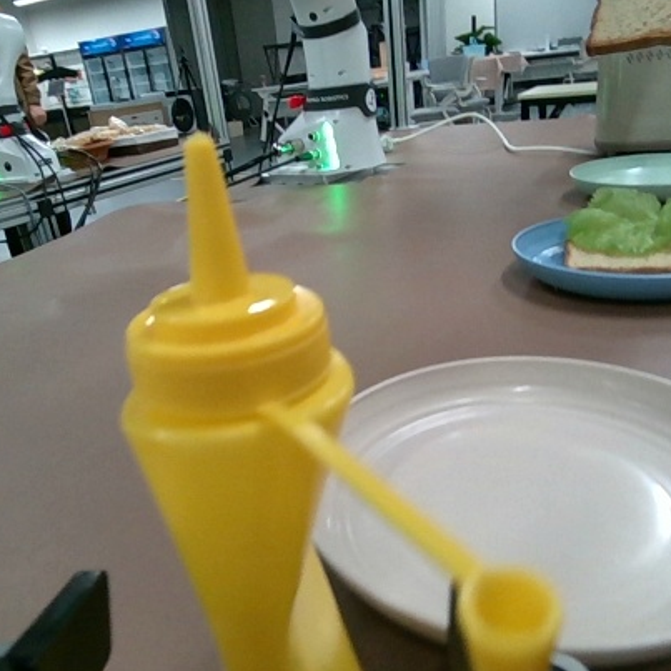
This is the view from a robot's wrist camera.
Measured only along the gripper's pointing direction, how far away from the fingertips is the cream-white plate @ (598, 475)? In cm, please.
Around 12.4 cm.
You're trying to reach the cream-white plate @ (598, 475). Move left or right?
Right.
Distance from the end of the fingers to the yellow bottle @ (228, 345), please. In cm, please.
Around 9.0 cm.
